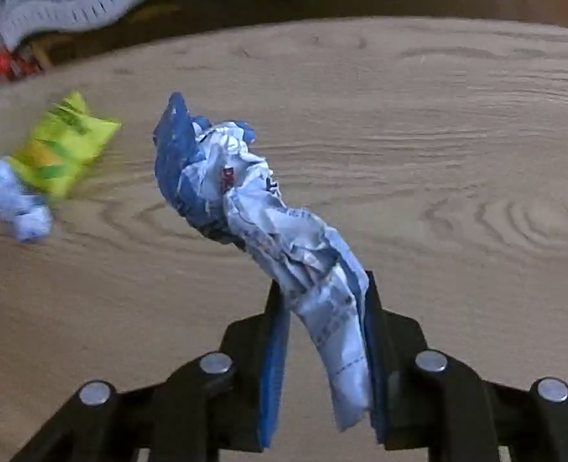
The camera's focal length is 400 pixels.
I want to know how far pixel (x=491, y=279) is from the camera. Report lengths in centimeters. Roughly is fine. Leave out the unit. 18
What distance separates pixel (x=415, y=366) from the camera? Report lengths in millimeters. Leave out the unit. 75
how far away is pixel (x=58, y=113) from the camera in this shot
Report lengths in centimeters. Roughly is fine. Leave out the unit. 28
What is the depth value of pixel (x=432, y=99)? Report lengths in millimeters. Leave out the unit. 249
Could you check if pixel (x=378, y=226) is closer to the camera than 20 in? yep
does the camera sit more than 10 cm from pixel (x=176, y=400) nope
